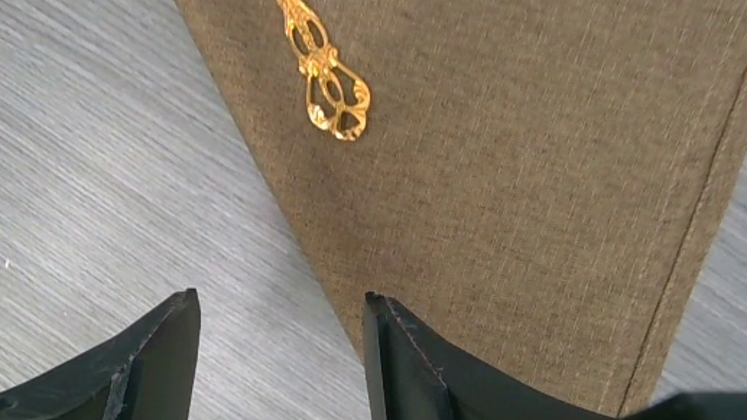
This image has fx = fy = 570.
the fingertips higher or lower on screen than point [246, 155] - lower
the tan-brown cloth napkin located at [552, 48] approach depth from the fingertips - 11.7 cm
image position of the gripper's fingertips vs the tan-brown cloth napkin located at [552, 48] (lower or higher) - lower
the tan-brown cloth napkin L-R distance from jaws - right by 10.3 cm
